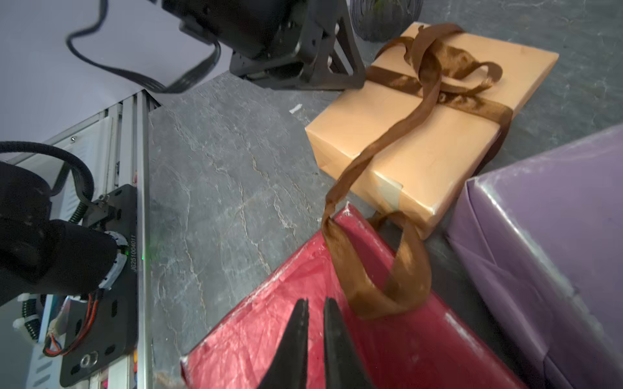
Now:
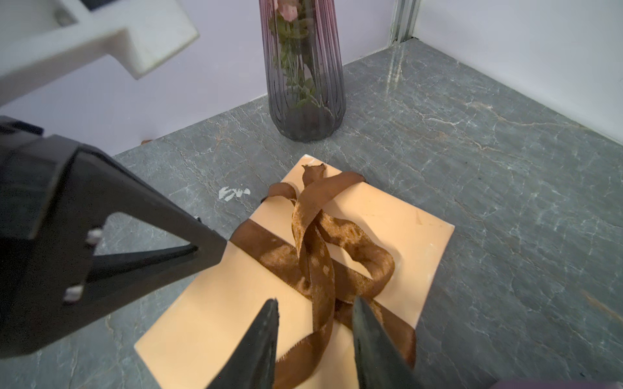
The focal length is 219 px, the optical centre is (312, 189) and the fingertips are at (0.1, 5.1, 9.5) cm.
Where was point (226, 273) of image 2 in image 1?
[361, 96]
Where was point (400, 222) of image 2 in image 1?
[504, 54]
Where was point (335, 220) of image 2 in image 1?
[450, 51]
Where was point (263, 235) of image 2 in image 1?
[386, 72]
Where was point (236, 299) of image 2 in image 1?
[373, 107]
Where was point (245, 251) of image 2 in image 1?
[375, 81]
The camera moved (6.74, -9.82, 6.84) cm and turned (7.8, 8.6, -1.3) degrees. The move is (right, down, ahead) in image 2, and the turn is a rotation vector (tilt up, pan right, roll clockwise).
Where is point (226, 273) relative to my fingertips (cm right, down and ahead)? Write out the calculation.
In image 1: (361, 96)
Lens distortion: small, but non-square pixels can throw off triangulation
Depth ~ 14.1 cm
Right of the camera ~ -5.6 cm
Down from the camera ~ 5.1 cm
Offset = (right, down, depth) - fingertips = (-5.6, 5.1, 14.1) - (0.1, 5.1, 9.5) = (-5.7, 0.0, 4.6) cm
Between the fingers? no
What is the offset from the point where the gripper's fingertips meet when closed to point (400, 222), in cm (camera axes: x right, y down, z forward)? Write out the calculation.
In image 1: (504, 54)
Lens distortion: small, but non-square pixels can throw off triangulation
Depth ~ 15.2 cm
Right of the camera = (x - centre x) * depth / focal length = (400 - 312) * 15.2 / 219 = 6.1 cm
Down from the camera = (y - centre y) * depth / focal length = (222 - 189) * 15.2 / 219 = 2.3 cm
Offset = (right, down, depth) - fingertips = (6.1, 2.3, 15.2) - (0.1, 5.1, 9.5) = (6.0, -2.8, 5.7) cm
Between the fingers? no
